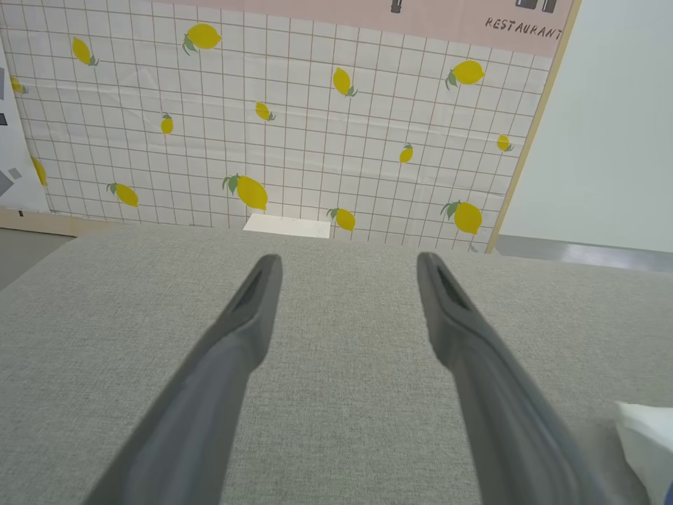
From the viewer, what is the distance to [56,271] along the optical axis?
32.2 cm

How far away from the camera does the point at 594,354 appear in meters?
0.285

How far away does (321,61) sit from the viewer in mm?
721

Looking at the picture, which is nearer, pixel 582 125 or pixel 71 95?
pixel 71 95

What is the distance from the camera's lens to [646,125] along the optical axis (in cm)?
94.2

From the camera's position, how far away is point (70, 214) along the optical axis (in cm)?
90.6

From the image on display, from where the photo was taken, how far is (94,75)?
729 mm

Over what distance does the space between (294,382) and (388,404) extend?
0.062 metres

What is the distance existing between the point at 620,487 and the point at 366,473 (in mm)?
146

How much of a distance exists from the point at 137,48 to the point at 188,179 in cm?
29.6

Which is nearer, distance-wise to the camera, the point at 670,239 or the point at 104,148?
the point at 104,148

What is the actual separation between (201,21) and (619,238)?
1.358 metres

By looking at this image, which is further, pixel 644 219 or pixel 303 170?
pixel 644 219

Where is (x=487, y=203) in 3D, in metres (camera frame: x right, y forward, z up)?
(0.381, 0.877, 0.125)

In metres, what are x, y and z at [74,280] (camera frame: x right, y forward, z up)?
(-0.237, 0.307, -0.026)

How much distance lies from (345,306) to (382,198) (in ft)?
2.008

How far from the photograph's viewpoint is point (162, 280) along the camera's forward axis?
311 mm

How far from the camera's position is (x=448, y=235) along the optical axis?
3.040 ft

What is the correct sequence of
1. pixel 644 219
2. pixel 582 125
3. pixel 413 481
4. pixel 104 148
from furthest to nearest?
pixel 644 219
pixel 582 125
pixel 104 148
pixel 413 481

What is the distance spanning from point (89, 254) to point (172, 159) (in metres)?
0.555

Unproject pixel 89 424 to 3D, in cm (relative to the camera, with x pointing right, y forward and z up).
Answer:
(-14.2, 19.5, -9.9)

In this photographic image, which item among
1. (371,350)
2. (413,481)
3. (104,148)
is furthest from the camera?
(104,148)

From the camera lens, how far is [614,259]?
114.6 cm
